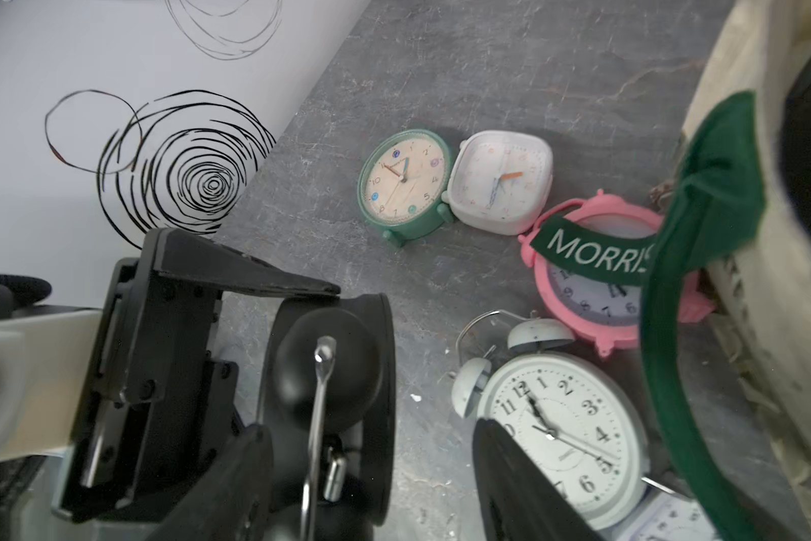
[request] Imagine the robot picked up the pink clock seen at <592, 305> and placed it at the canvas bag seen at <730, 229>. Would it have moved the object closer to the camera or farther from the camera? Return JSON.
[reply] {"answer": "closer"}
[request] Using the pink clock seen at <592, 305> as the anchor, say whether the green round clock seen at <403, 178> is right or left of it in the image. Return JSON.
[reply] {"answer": "left"}
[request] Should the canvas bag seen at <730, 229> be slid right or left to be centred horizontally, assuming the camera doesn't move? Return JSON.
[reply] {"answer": "left"}
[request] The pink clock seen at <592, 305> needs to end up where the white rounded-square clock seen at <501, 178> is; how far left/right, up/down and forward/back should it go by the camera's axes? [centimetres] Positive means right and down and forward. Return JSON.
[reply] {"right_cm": -4.8, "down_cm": -10.7, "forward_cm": 6.7}
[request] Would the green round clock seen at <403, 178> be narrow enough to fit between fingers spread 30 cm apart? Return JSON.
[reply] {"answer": true}
